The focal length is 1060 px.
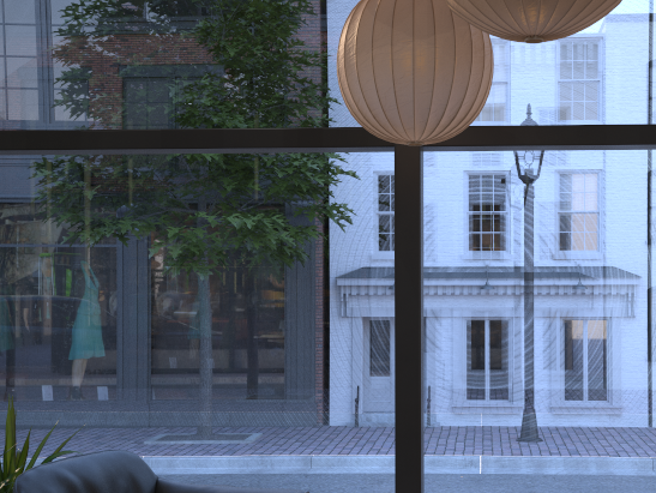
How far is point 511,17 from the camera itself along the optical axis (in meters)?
2.64

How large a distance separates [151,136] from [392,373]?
4.36 feet

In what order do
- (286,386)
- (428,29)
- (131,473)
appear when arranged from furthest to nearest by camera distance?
(286,386) → (131,473) → (428,29)

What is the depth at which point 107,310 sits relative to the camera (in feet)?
14.5

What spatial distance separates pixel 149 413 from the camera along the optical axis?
172 inches

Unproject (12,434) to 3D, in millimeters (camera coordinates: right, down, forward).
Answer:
(-1164, 701, 4048)

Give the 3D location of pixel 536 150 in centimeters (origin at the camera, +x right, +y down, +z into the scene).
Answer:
(83, -38, 418)

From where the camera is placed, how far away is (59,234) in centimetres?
446

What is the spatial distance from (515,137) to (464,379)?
0.98 m

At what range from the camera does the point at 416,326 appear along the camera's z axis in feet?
13.2

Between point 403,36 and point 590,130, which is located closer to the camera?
point 403,36

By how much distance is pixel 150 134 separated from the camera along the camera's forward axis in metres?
4.26

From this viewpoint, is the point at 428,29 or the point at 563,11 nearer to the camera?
the point at 563,11

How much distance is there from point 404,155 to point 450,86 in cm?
109

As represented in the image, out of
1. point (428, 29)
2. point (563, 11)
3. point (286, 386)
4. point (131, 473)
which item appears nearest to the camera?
point (563, 11)

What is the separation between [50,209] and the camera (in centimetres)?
447

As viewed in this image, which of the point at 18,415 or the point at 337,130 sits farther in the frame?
the point at 18,415

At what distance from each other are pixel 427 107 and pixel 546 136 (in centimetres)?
118

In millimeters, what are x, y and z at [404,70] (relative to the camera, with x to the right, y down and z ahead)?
(215, -488, 2964)

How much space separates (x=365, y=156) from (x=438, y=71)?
1340mm

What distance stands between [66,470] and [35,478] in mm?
154

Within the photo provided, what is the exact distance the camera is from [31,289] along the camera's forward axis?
176 inches

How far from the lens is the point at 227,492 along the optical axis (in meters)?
3.99
